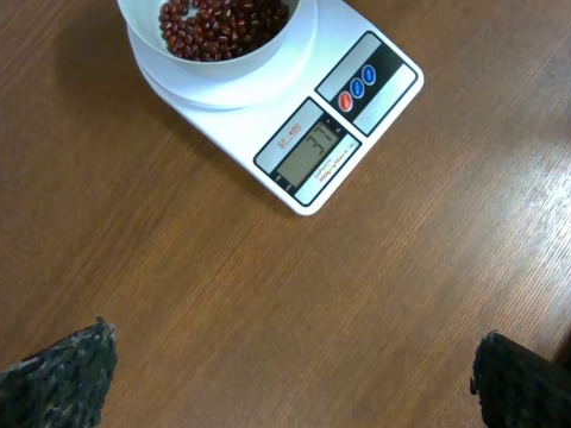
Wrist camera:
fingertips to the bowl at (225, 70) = 207 mm
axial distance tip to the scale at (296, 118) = 228 mm
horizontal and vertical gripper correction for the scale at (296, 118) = 4 mm to the left; 8 mm up
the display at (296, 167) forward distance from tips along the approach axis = 210 mm
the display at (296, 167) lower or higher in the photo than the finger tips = higher
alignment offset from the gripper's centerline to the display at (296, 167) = 3 mm to the left; 25 mm down
